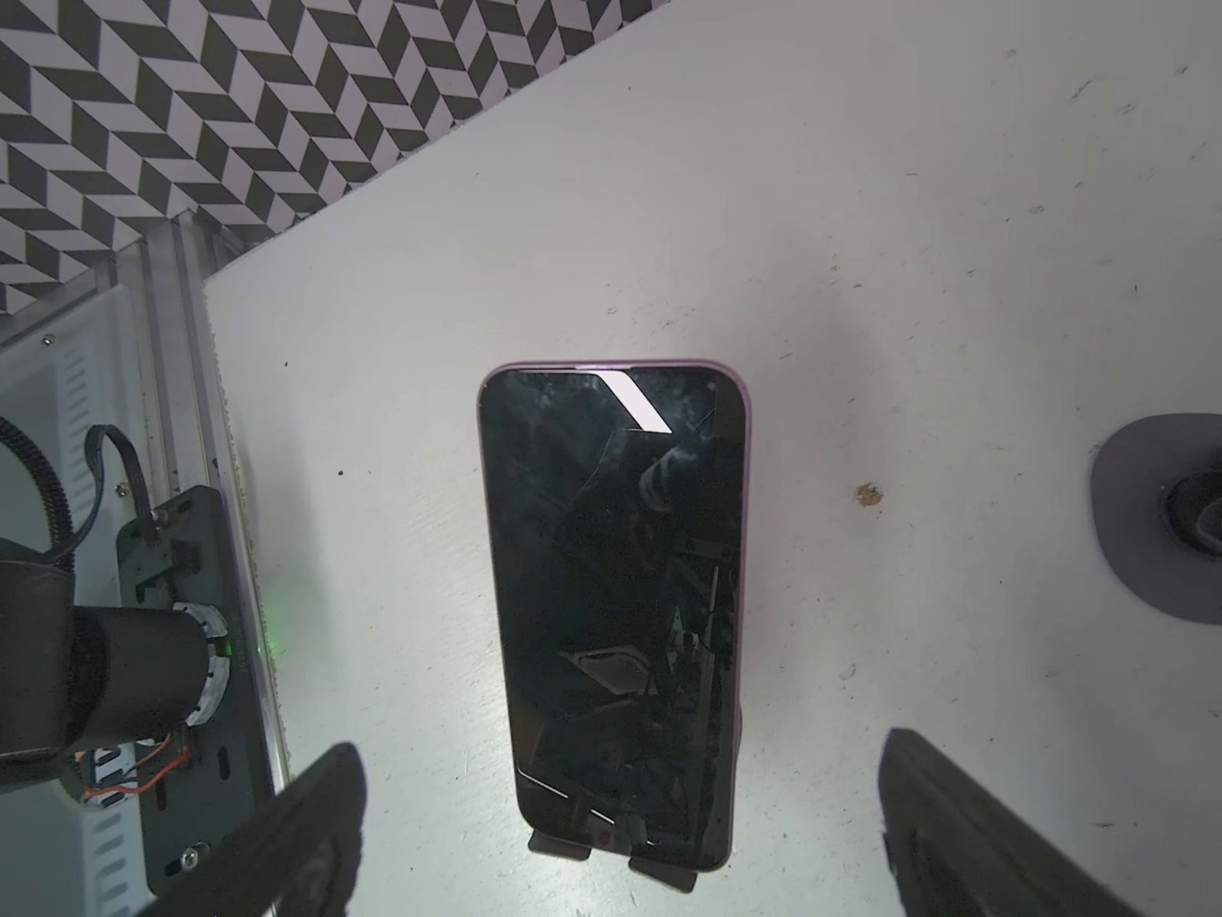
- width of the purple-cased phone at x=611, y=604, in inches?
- 2.8 inches
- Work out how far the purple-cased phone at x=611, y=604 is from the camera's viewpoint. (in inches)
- 5.6 inches
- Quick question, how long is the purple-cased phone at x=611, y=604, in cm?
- 14.5 centimeters
